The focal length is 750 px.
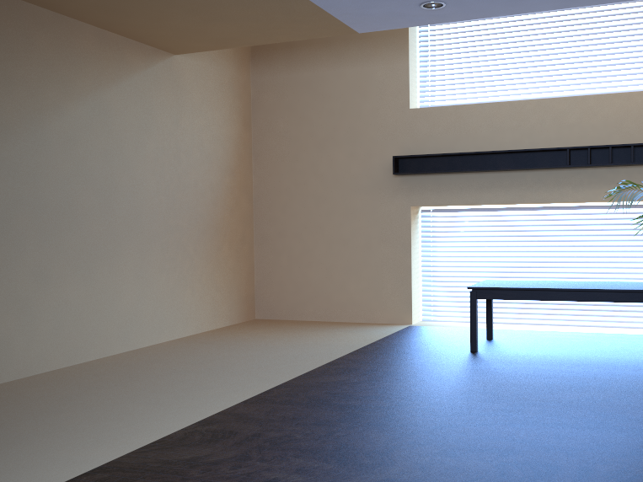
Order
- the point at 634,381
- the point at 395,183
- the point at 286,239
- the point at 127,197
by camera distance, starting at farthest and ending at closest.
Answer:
the point at 286,239
the point at 395,183
the point at 127,197
the point at 634,381

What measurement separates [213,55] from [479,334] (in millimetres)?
4387

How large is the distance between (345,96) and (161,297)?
3.30m

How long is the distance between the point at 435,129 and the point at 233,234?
2.72 m

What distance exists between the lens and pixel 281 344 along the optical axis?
7.50 meters

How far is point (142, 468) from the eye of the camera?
12.1ft

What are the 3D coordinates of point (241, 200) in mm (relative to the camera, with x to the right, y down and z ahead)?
(-993, -506, 9309)

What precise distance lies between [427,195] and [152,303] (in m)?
3.34

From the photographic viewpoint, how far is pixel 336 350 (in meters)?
7.08

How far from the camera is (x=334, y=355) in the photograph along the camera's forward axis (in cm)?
681

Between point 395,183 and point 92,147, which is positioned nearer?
point 92,147

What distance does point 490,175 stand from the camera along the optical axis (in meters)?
8.39

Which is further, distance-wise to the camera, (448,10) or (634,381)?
(448,10)

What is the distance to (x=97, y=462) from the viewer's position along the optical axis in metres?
3.80

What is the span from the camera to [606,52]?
821 centimetres

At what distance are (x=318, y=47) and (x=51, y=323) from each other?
15.5 ft

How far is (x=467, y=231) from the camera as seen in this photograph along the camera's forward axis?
8854mm

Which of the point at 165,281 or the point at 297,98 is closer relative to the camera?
the point at 165,281

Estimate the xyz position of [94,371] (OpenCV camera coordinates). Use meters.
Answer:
(-1.89, 1.09, 6.26)

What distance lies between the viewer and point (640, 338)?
24.4ft

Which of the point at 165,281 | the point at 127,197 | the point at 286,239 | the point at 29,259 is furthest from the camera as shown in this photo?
the point at 286,239

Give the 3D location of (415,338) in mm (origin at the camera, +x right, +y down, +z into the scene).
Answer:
(972, 1011, 7726)

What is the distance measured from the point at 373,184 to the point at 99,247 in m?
3.43
